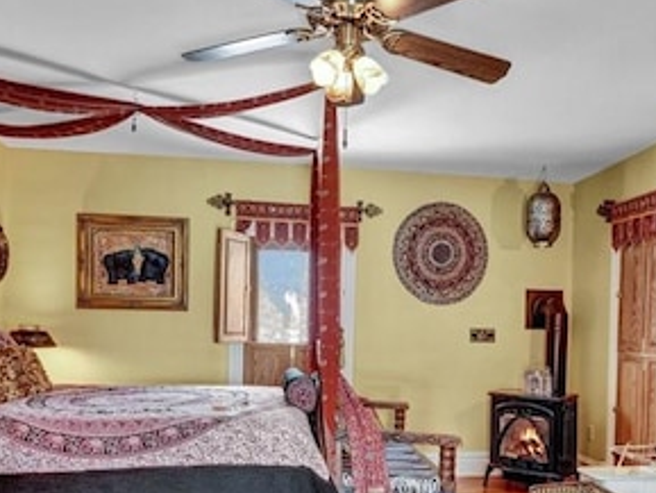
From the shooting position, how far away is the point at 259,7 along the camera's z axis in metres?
2.89

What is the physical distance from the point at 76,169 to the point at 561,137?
3640 mm

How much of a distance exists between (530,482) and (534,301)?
158cm

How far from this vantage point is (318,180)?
3.36m

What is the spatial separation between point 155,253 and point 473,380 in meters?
2.80

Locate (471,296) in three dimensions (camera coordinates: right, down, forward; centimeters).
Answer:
(124, 44, 541)

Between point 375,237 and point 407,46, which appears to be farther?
point 375,237

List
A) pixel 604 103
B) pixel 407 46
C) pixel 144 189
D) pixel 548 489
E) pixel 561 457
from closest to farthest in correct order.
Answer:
pixel 548 489, pixel 407 46, pixel 604 103, pixel 561 457, pixel 144 189

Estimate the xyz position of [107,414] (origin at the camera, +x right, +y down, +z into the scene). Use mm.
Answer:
(-1017, 803, 3092)

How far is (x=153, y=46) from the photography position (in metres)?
3.33

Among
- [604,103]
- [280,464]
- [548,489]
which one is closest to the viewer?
[548,489]

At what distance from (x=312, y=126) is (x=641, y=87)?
206 centimetres

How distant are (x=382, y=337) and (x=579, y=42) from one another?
2.99 m

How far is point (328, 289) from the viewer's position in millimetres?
3073

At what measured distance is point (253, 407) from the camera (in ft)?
10.5

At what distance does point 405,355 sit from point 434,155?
5.40 feet

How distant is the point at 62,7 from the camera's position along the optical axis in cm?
300

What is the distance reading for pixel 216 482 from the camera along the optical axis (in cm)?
288

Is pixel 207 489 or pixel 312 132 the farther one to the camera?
pixel 312 132

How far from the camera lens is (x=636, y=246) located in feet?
14.8

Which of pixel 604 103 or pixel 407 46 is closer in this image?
pixel 407 46

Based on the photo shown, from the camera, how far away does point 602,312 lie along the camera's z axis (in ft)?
16.1

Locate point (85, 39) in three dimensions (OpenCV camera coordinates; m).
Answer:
(-1.10, -0.93, 3.30)
